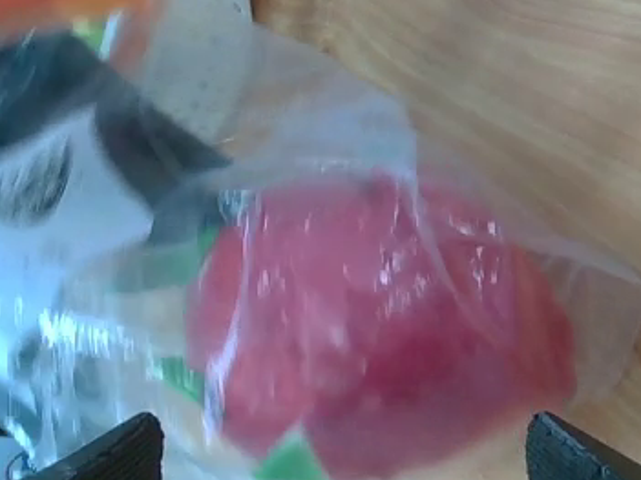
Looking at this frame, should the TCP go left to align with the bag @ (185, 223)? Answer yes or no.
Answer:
yes
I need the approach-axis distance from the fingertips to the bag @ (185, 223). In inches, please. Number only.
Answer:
2.1
